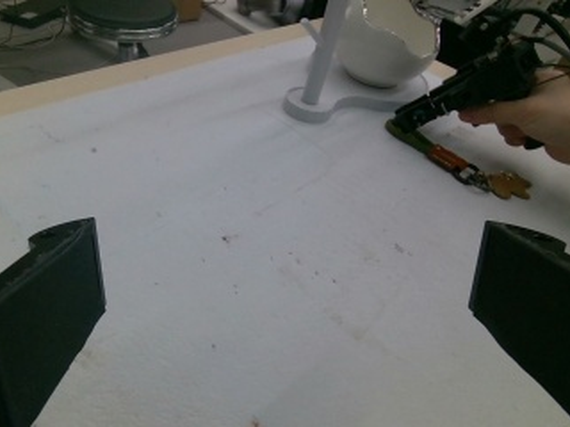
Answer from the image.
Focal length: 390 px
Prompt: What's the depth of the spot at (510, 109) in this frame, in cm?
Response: 41.3 cm

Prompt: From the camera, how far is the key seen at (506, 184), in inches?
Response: 17.2 in

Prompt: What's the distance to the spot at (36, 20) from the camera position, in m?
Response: 1.749 m

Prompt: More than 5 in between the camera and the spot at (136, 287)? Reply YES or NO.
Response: YES

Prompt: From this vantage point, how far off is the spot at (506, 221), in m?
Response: 0.397 m

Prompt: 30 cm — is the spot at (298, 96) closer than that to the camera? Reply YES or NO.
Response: NO

